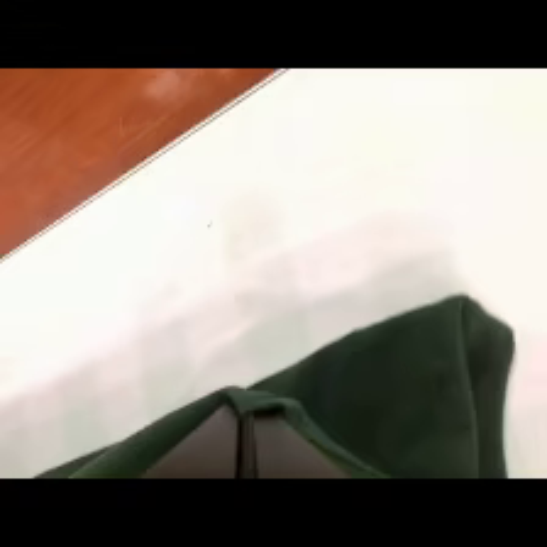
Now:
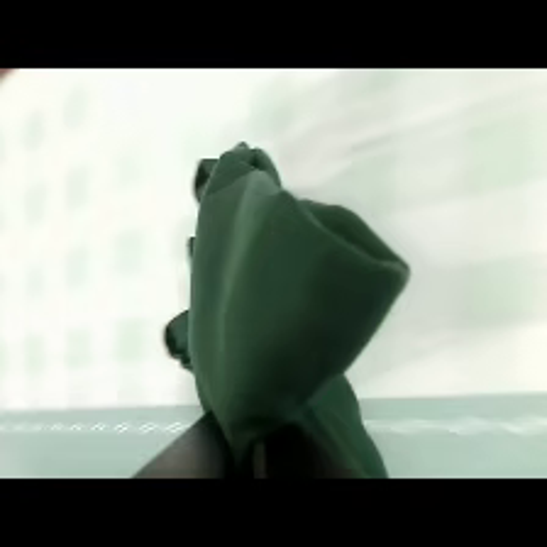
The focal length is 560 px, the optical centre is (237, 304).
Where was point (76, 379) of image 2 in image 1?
out of view
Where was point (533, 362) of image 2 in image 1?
out of view
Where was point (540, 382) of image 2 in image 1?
out of view
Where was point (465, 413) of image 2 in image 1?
out of view
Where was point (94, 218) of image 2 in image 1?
out of view
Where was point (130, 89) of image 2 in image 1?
out of view
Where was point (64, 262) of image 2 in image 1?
out of view
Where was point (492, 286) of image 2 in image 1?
out of view
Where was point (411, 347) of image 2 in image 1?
out of view
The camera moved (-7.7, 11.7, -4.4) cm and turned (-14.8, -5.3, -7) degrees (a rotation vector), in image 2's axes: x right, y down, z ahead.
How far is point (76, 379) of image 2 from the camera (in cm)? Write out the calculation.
Same point in image 1: out of view, so can't triangulate
Depth by eye ≈ 56.3 cm
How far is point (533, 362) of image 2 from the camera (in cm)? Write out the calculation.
Same point in image 1: out of view, so can't triangulate
Depth by eye ≈ 30.3 cm
